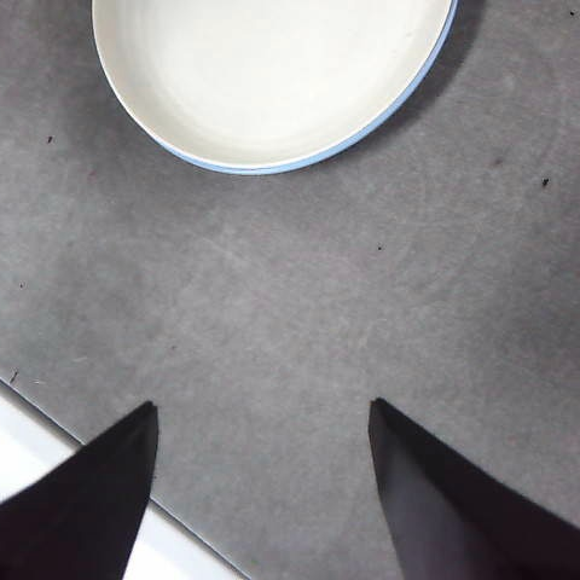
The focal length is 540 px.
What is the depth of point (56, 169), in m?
0.364
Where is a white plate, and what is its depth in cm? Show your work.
Position in the image: (242, 85)
Endpoints: (112, 87), (415, 87)
Size in the image = 415 − 112 = 303 px
Physical size ≈ 17.1 cm
Distance from the camera = focal length × physical size ÷ size in the image = 540 × 17.1 ÷ 303 = 30.5 cm
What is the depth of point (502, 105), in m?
0.278
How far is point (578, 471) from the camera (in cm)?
25.3
